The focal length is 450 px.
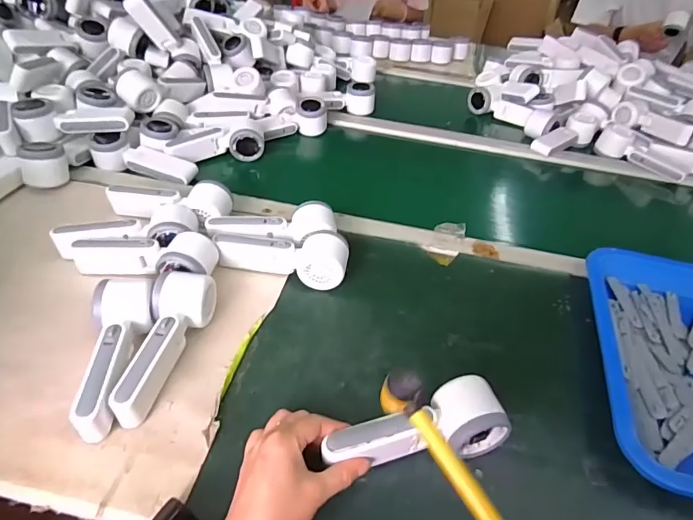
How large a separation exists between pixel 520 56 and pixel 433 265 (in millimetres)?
797

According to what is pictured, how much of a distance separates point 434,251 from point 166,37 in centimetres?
67.5

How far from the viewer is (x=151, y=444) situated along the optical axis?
0.405 metres

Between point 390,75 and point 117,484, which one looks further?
point 390,75

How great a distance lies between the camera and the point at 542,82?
1030 millimetres

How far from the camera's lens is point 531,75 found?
0.997m

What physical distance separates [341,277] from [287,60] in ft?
2.193

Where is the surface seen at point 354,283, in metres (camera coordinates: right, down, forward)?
(0.011, 0.030, 0.574)

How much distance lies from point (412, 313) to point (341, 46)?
3.160 ft

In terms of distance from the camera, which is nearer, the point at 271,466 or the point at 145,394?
the point at 271,466

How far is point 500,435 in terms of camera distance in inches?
16.30

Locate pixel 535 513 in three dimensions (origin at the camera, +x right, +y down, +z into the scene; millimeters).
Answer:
(162, 218, 387)

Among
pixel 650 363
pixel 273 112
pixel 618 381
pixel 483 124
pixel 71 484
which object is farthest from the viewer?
pixel 483 124

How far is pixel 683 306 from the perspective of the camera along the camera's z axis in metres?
0.572

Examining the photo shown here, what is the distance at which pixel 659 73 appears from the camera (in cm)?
102.1

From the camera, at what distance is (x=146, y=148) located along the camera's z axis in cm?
73.6

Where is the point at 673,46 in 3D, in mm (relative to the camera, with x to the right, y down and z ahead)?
(1176, -767, 1609)

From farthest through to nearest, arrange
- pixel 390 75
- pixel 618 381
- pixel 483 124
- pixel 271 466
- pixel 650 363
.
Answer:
1. pixel 390 75
2. pixel 483 124
3. pixel 650 363
4. pixel 618 381
5. pixel 271 466

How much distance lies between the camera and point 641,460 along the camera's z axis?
0.395 m

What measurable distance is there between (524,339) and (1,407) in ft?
1.755

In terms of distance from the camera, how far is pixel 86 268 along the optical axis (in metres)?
0.547

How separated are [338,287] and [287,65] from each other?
0.664m

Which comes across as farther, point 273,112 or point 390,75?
point 390,75
